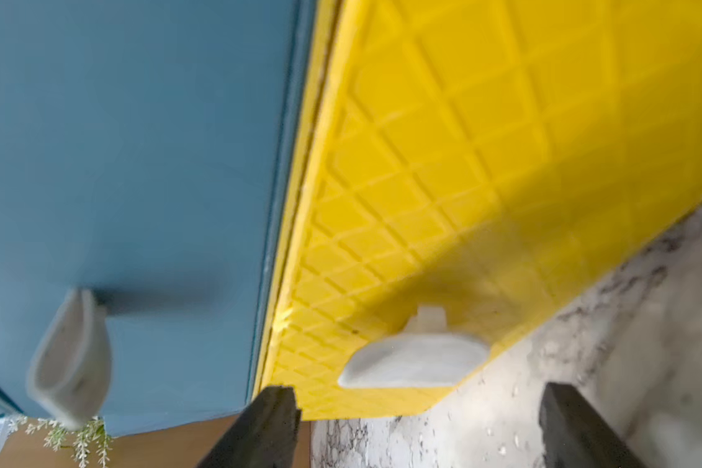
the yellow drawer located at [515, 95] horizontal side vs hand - Right.
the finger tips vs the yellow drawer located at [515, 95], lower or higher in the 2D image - Lower.
